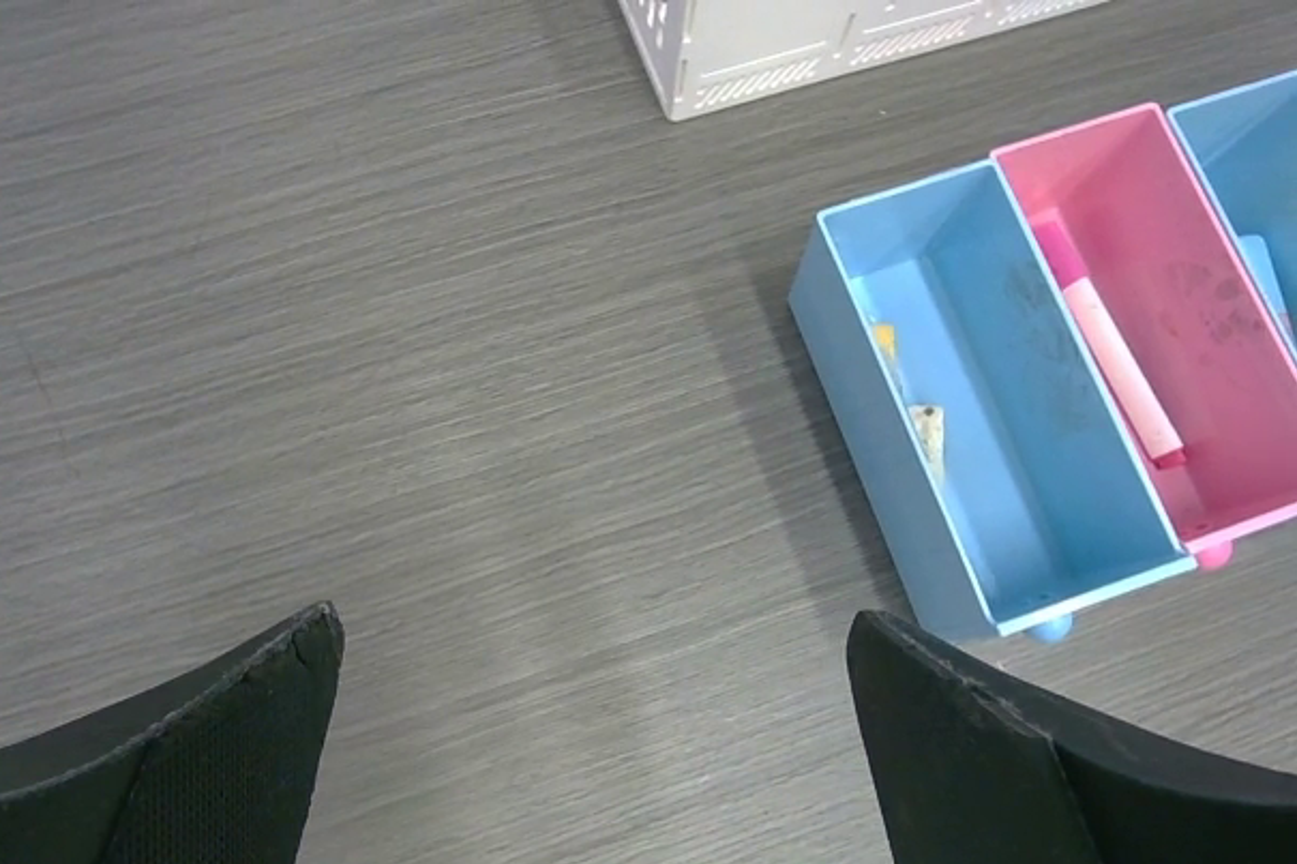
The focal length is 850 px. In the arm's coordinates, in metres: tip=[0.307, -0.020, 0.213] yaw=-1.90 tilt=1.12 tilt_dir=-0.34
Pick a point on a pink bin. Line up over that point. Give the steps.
Pink bin: pixel (1113, 176)
Going straight down, the gripper lands at: (598, 682)
Gap right in the image ≈ 0.219 m
Gap up in the image ≈ 0.207 m
Image right, in the arm's axes = (cos(yaw), sin(yaw)) = (cos(-1.90), sin(-1.90)) = (-0.323, -0.946)
Image up, in the arm's axes = (-sin(yaw), cos(yaw)) = (0.946, -0.323)
Move = gap right × image right + gap up × image up = 0.219 × (-0.323, -0.946) + 0.207 × (0.946, -0.323) = (0.125, -0.274) m
Goal = tip + move = (0.307, -0.020) + (0.125, -0.274) = (0.432, -0.294) m
Distance to move = √(0.125² + (-0.274)²) = 0.301 m
Already lined up (within 0.02 m)? 0.301 ≥ 0.02, so no
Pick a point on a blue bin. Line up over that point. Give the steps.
Blue bin: pixel (1040, 524)
Going straight down, the gripper lands at: (598, 682)
Gap right in the image ≈ 0.190 m
Gap up in the image ≈ 0.066 m
Image right, in the arm's axes = (cos(yaw), sin(yaw)) = (cos(-1.90), sin(-1.90)) = (-0.323, -0.946)
Image up, in the arm's axes = (-sin(yaw), cos(yaw)) = (0.946, -0.323)
Move = gap right × image right + gap up × image up = 0.190 × (-0.323, -0.946) + 0.066 × (0.946, -0.323) = (0.001, -0.201) m
Goal = tip + move = (0.307, -0.020) + (0.001, -0.201) = (0.308, -0.221) m
Distance to move = √(0.001² + (-0.201)²) = 0.201 m
Already lined up (within 0.02 m)? 0.201 ≥ 0.02, so no
